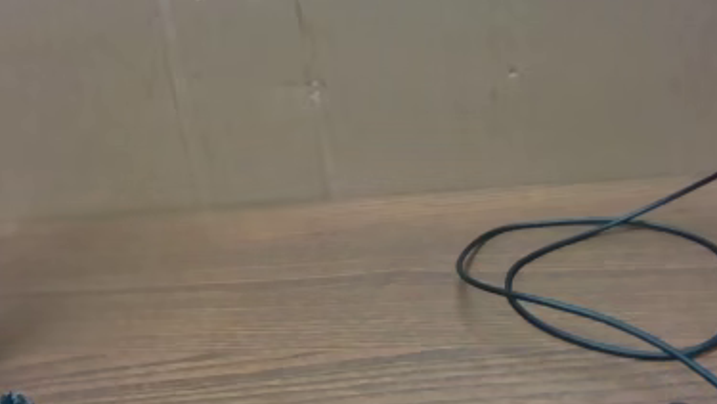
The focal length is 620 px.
> Quick one: depth of the spot at pixel (408, 200) in inches?
24.4 inches
> Let me know the depth of the cardboard wall near (360, 18). (in inches)
22.8 inches
> Need the farther of the spot at pixel (652, 232) and the spot at pixel (239, 87) from the camera.
the spot at pixel (239, 87)
